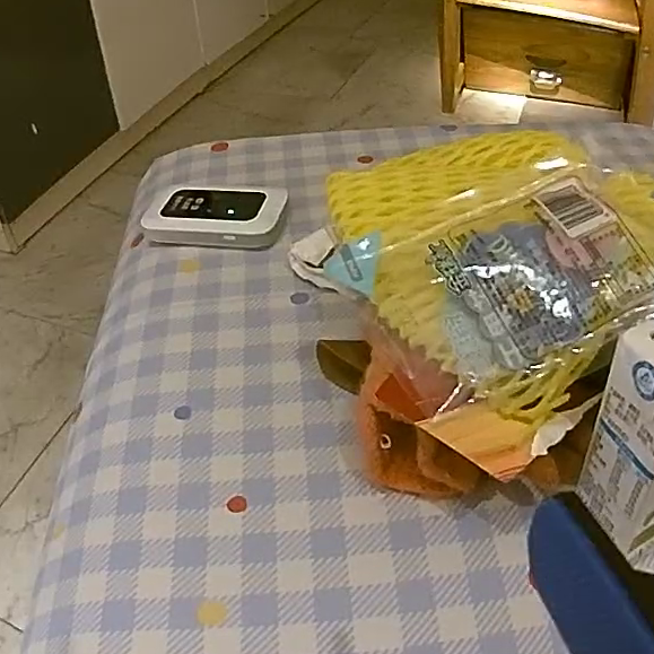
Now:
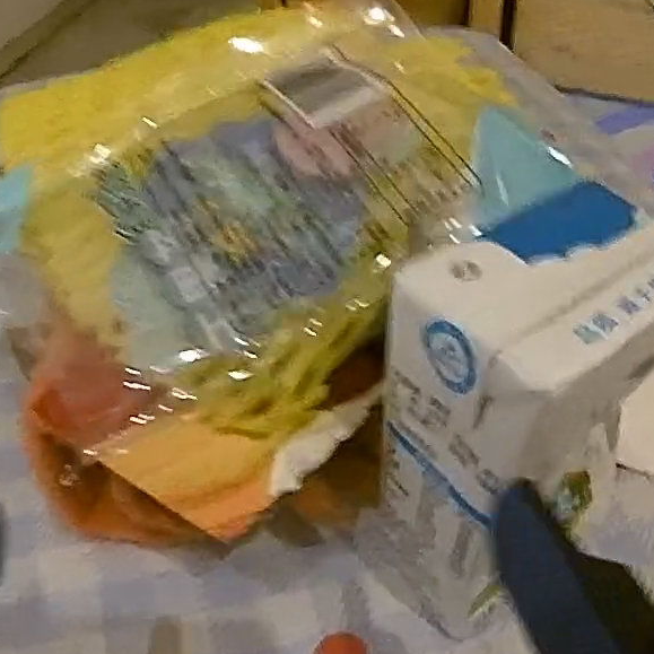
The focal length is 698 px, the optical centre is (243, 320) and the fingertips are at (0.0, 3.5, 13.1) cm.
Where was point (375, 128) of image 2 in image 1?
[605, 240]
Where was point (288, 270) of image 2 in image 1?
[553, 324]
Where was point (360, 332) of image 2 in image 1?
[587, 365]
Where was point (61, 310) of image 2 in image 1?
[392, 332]
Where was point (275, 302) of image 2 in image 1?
[545, 342]
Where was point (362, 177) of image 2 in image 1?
[596, 272]
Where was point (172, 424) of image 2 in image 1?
[476, 410]
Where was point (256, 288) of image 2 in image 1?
[535, 332]
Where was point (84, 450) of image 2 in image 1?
[416, 423]
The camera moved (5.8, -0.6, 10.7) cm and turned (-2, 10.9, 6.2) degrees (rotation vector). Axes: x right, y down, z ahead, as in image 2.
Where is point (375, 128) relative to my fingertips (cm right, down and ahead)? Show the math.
In image 1: (605, 240)
Lens distortion: too large to triangulate
Depth ≈ 16.6 cm
Right of the camera ≈ 3.3 cm
Down from the camera ≈ -4.8 cm
From the fingertips = (right, down, depth) - fingertips = (3.3, -4.8, 16.6) - (0.0, 3.5, 13.1) = (3.3, -8.3, 3.5) cm
Is that point where the fingertips would close? no
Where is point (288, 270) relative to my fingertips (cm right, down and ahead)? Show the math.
In image 1: (553, 324)
Lens distortion: too large to triangulate
Depth ≈ 16.1 cm
Right of the camera = (x - centre x) * depth / focal length = (288 - 243) * 16.1 / 698 = 1.0 cm
Down from the camera = (y - centre y) * depth / focal length = (270 - 320) * 16.1 / 698 = -1.2 cm
From the fingertips = (right, down, depth) - fingertips = (1.0, -1.2, 16.1) - (0.0, 3.5, 13.1) = (1.0, -4.7, 3.0) cm
Is that point where the fingertips would close? no
